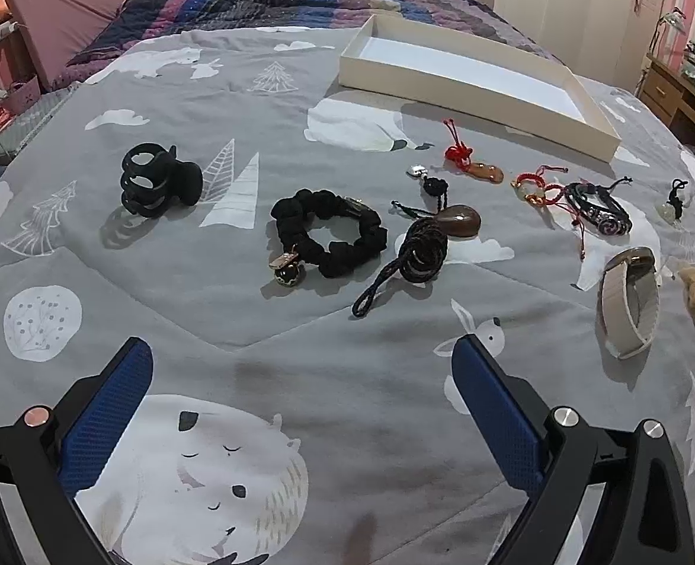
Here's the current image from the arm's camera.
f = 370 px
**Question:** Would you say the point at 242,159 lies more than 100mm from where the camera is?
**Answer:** Yep

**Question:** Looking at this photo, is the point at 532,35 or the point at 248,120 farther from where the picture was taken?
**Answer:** The point at 532,35

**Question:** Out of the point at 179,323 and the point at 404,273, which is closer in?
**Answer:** The point at 179,323

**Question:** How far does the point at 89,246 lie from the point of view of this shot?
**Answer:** 191mm

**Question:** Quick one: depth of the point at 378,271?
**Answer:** 209mm

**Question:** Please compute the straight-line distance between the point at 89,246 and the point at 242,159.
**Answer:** 130mm

